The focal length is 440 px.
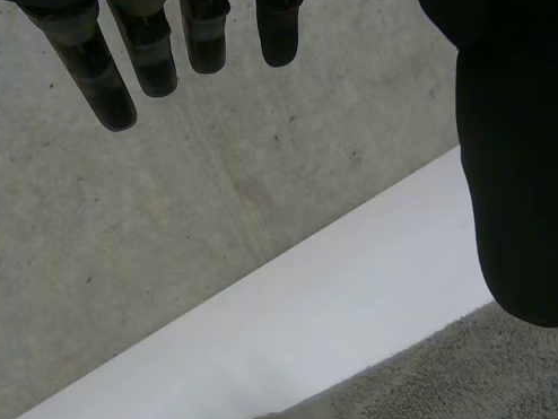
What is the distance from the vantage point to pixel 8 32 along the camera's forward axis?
1.658ft

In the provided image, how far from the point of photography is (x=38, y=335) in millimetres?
517

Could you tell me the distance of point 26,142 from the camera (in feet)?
1.683

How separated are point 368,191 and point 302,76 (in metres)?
0.206

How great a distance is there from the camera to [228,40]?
611 mm

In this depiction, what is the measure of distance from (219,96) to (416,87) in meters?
0.350

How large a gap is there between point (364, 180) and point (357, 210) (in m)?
0.062

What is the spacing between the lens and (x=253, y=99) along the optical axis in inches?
24.76

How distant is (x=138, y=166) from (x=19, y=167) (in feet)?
0.421

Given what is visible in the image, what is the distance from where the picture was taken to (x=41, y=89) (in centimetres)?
51.9

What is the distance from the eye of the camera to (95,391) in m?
0.484

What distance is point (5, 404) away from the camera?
0.502 metres

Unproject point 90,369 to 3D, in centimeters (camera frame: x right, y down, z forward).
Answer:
(-23.0, 19.7, 53.8)

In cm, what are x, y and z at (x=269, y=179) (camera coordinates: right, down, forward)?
(-1.3, -4.3, 64.0)

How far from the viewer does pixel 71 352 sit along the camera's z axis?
0.531 m

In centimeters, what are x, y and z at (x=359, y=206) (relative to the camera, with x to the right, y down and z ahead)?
(12.9, -0.5, 70.6)

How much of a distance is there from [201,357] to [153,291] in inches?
5.87

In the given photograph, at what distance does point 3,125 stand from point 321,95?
1.357 feet
